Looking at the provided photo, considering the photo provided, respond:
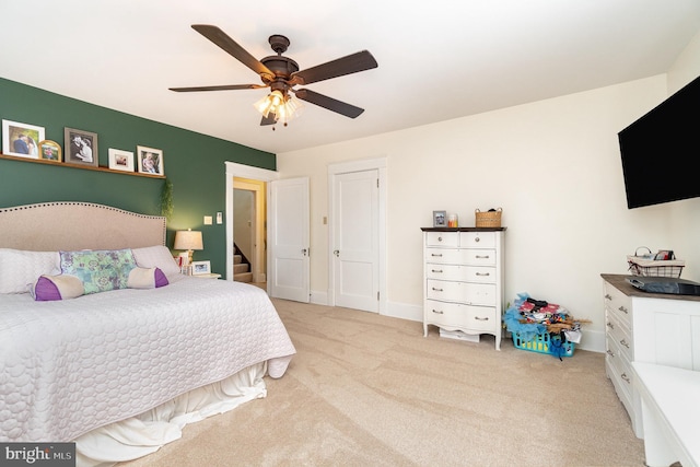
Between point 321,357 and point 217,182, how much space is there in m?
2.88

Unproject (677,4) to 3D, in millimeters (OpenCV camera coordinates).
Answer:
(1942, -1355, 1796)

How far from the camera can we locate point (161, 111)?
3.36 metres

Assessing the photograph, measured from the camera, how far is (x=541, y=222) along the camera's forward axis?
3.18 meters

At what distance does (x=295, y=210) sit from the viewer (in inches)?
199

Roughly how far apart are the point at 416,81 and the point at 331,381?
2636 millimetres

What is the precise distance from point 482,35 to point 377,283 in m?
3.08

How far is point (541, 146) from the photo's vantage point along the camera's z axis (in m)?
3.17

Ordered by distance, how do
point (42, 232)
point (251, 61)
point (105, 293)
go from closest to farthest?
point (251, 61), point (105, 293), point (42, 232)

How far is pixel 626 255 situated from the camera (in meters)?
2.83

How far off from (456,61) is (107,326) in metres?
2.92

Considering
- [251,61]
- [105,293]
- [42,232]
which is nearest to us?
[251,61]

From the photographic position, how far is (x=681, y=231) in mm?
2410

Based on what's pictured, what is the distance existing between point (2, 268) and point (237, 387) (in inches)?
76.5

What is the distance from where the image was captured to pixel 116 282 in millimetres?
2465

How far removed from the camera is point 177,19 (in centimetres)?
189

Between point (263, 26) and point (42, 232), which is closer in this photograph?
point (263, 26)

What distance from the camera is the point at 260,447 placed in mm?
1650

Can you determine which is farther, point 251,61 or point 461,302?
point 461,302

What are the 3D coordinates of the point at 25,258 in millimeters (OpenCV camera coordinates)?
(-2485, 193, 2322)

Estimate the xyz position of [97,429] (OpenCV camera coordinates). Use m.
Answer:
(-1.30, 1.01, 1.56)

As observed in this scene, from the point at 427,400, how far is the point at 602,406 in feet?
3.75

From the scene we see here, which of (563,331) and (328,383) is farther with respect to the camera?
(563,331)
